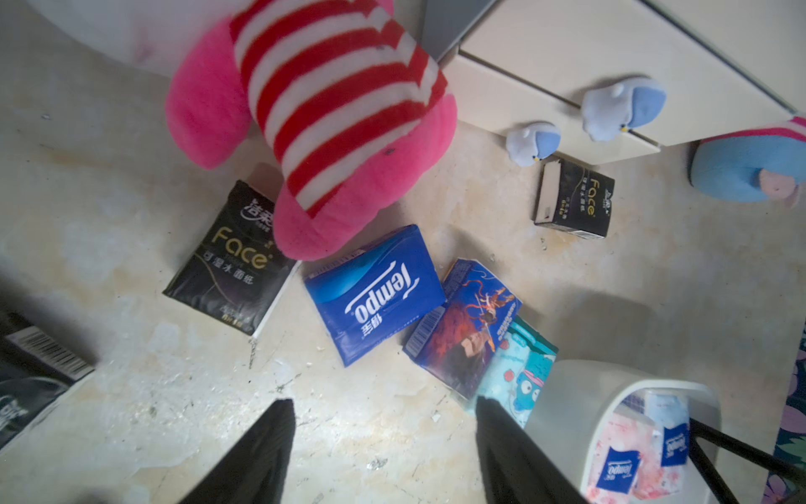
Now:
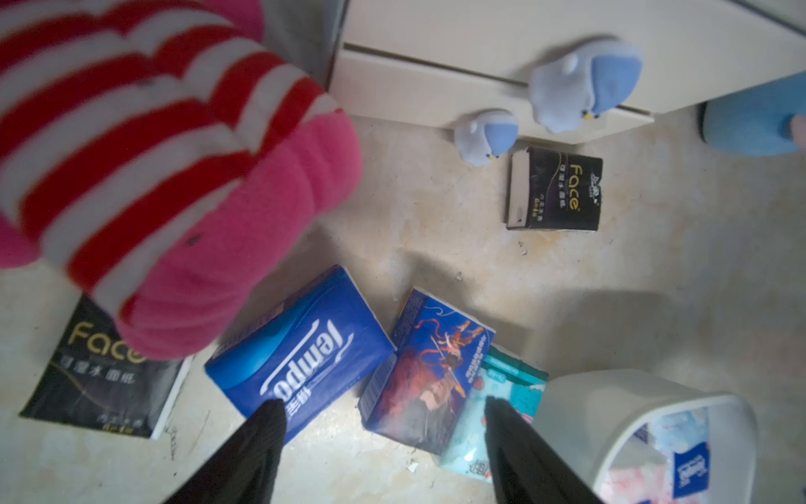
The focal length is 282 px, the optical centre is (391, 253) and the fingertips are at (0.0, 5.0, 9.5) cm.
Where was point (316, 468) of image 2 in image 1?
[359, 402]
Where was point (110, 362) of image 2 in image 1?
[239, 263]
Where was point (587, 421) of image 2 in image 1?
[587, 392]
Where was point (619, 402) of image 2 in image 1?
[617, 375]
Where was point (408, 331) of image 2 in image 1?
[456, 288]
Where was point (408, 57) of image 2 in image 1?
[499, 68]
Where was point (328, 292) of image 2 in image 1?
[404, 241]
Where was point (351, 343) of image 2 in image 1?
[417, 285]
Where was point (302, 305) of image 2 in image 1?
[384, 248]
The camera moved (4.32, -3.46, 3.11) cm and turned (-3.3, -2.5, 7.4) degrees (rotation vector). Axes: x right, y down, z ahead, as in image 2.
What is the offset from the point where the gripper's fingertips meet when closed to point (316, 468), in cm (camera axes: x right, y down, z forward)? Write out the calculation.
In image 1: (359, 402)
Lens distortion: small
Corrected for the turn = (359, 402) rotated by (3.3, 2.5, -7.4) degrees = (390, 383)
Shift in y = 383 - 468 = -85 px
Pixels from centre = 383 - 253 = 130 px
Depth = (focal length * move down - pixels from centre * move ahead) / shift = (282 * (-3.46) - 130 * 3.11) / (-85) = (-975.72 - 404.3) / (-85) = -1380.02 / (-85) = 16.2 cm
Right of the camera ≈ -4.3 cm
Down from the camera ≈ 11.6 cm
From the fingertips = (right, down, depth) - fingertips = (-4.3, 11.6, 16.2) - (0.0, 5.0, 9.5) = (-4.3, 6.6, 6.7) cm
Between the fingers? no
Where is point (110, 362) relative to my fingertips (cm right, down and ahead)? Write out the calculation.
In image 1: (239, 263)
Lens distortion: small
Corrected for the turn = (239, 263) rotated by (3.3, 2.5, -7.4) degrees = (256, 265)
Shift in x = 256 - 110 = 146 px
Pixels from centre = 256 - 391 = -135 px
Depth = (focal length * move right - pixels from centre * move ahead) / shift = (282 * 4.32 - (-135) * 3.11) / 146 = (1218.24 - (-419.85)) / 146 = 1638.09 / 146 = 11.2 cm
Right of the camera ≈ -11.2 cm
Down from the camera ≈ 4.1 cm
From the fingertips = (right, down, depth) - fingertips = (-11.2, 4.1, 11.2) - (0.0, 5.0, 9.5) = (-11.2, -0.9, 1.7) cm
Between the fingers? no
